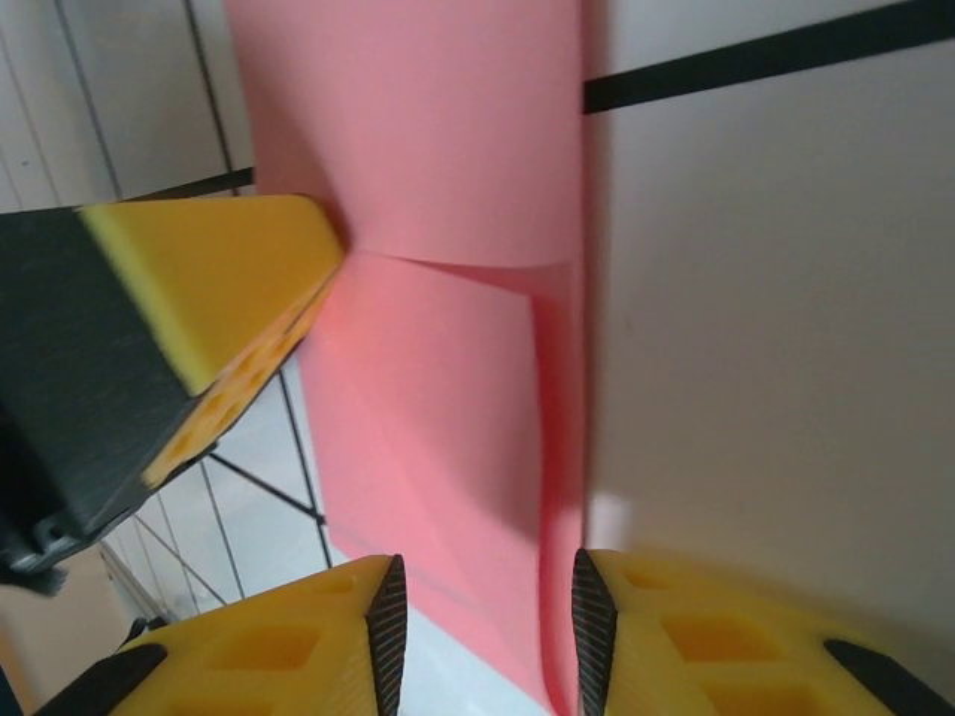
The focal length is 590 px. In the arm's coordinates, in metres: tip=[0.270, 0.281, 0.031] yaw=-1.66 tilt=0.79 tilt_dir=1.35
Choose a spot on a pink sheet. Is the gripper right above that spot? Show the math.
Pink sheet: at (426, 115)
Going straight down, the gripper lands at: (559, 531)
Error right in the image: about -0.027 m
Error up in the image: about 0.069 m
Image right, in the arm's axes = (cos(yaw), sin(yaw)) = (cos(-1.66), sin(-1.66)) = (-0.089, -0.996)
Image up, in the arm's axes = (-sin(yaw), cos(yaw)) = (0.996, -0.089)
Move = error right * image right + error up * image up = -0.027 * (-0.089, -0.996) + 0.069 * (0.996, -0.089) = (0.071, 0.021) m
New position = tip + move = (0.270, 0.281) + (0.071, 0.021) = (0.341, 0.302) m
Distance to move = sqrt(0.071^2 + 0.021^2) = 0.074 m
Lined up (within 0.02 m)? 0.074 >= 0.02, so no
